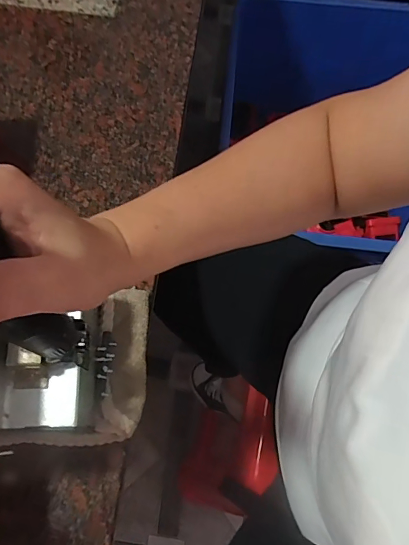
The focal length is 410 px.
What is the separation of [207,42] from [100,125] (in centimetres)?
112.9

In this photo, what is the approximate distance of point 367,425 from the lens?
210mm

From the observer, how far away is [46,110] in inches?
19.63

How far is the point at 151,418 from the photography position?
991mm

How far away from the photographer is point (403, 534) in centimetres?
17.7

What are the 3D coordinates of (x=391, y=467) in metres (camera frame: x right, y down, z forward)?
(0.084, 0.088, 0.192)

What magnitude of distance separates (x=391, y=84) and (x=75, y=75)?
39.1cm

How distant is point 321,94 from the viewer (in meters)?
1.121

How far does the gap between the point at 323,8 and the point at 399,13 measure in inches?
6.62

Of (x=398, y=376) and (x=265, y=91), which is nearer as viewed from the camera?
(x=398, y=376)

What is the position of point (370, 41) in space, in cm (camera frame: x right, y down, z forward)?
(37.4, -52.7, 98.5)

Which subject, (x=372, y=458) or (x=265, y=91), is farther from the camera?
(x=265, y=91)

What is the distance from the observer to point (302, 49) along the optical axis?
101.8 cm

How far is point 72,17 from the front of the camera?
550 mm

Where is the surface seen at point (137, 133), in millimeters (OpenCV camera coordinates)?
(-81, -166, 495)

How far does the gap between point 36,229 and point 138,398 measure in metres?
0.242

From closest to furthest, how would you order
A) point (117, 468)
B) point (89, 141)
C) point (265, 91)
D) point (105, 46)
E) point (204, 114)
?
1. point (117, 468)
2. point (89, 141)
3. point (105, 46)
4. point (265, 91)
5. point (204, 114)

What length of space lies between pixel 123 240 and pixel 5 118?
0.375 metres

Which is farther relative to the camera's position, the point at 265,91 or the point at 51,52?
the point at 265,91

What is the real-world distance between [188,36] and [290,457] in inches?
20.51

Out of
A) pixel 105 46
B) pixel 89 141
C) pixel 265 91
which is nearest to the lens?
pixel 89 141

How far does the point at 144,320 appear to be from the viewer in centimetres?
40.0

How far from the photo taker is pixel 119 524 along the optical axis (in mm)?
915
